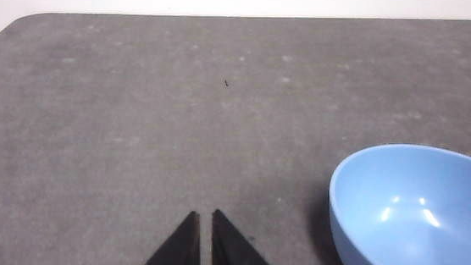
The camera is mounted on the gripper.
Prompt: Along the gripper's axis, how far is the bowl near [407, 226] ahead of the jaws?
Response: 12.7 cm

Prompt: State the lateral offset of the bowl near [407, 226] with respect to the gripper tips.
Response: right: 14.1 cm

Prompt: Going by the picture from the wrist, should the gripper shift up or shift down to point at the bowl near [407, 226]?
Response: down

